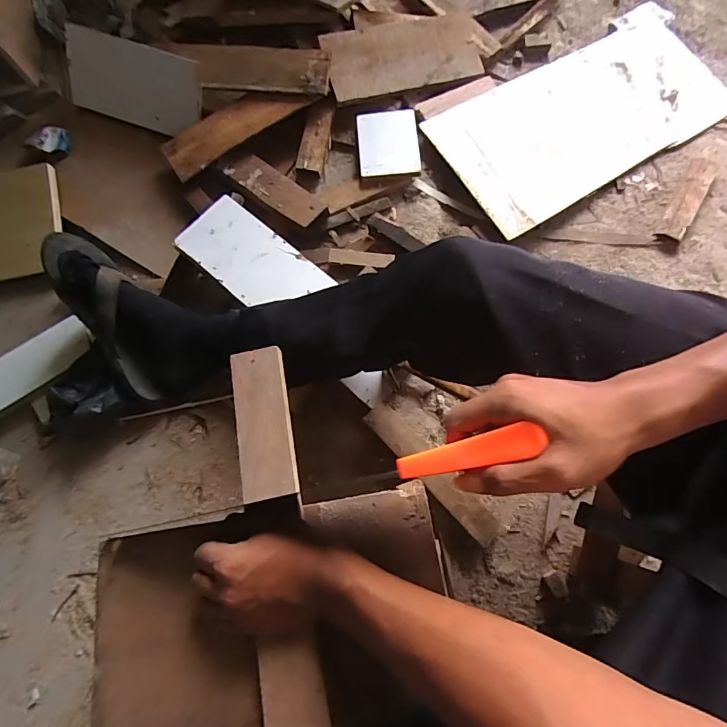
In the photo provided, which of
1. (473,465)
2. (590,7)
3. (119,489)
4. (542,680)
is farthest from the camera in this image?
(590,7)

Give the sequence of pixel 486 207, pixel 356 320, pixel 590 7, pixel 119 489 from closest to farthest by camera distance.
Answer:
pixel 356 320, pixel 119 489, pixel 486 207, pixel 590 7

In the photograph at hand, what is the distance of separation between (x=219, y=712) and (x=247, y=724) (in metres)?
0.03

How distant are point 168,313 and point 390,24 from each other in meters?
0.66

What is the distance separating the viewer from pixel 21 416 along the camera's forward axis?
2.272 ft

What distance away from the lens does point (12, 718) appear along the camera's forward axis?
0.58 metres

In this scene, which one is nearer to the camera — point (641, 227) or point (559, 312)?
point (559, 312)

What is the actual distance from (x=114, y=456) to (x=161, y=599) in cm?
33.2

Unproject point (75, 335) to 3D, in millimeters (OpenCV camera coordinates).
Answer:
(-476, -46, 726)

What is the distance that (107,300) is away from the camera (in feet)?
1.96

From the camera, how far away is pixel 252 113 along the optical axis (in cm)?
79.3

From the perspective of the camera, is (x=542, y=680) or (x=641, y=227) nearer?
(x=542, y=680)

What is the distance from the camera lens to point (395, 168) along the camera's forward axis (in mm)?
757

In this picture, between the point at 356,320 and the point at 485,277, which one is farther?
the point at 356,320

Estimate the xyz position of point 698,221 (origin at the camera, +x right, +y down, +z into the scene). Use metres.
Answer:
(0.570, -0.241, 0.747)

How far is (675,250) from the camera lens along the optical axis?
737 mm

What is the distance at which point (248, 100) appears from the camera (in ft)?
2.60

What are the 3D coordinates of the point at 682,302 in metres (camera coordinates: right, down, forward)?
(0.285, -0.055, 0.393)

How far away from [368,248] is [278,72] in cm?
35.9

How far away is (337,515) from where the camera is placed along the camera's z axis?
413 mm

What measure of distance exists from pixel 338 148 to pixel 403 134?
0.395 feet

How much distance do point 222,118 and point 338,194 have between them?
10.36 inches

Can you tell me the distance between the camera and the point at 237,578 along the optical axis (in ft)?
1.12
